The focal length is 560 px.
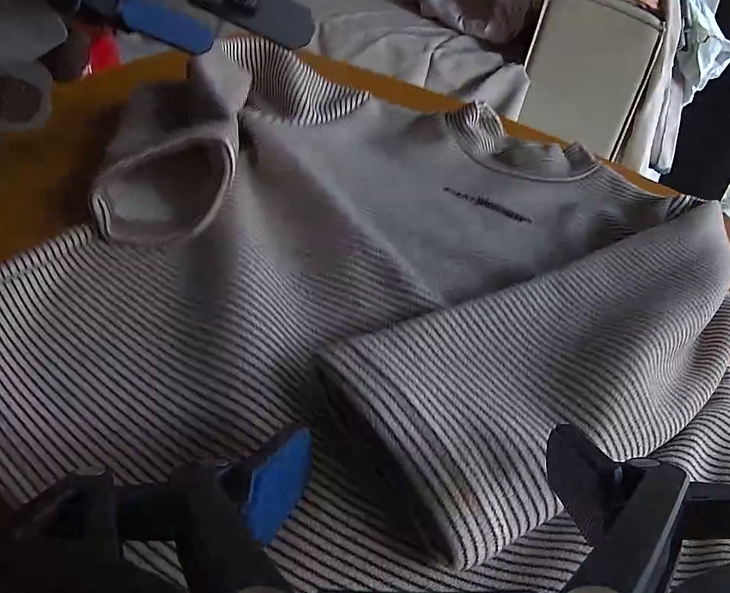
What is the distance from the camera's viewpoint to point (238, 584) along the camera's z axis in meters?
0.061

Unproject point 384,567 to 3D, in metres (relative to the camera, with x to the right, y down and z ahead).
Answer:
(0.004, 0.078, 0.150)

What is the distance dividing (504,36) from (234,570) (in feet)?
3.974

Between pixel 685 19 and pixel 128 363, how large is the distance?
4.134 feet

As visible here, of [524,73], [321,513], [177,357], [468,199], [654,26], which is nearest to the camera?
[321,513]

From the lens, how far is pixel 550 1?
0.933 meters

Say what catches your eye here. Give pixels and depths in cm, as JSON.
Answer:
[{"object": "brown striped sweater", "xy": [345, 235], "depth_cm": 25.5}]

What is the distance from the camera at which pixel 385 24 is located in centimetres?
114.2

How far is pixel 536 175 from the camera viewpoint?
36.9cm

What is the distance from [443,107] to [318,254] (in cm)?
31.4

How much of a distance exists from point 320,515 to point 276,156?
0.639ft

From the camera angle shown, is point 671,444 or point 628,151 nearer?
point 671,444

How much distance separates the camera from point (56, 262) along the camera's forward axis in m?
0.214

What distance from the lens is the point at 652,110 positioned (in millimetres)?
1029

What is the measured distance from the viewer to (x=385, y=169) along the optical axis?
13.40 inches

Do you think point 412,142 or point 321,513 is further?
point 412,142

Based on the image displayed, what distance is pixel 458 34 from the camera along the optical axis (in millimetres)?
1136

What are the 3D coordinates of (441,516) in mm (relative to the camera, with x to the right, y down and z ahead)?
(20, 61, 147)
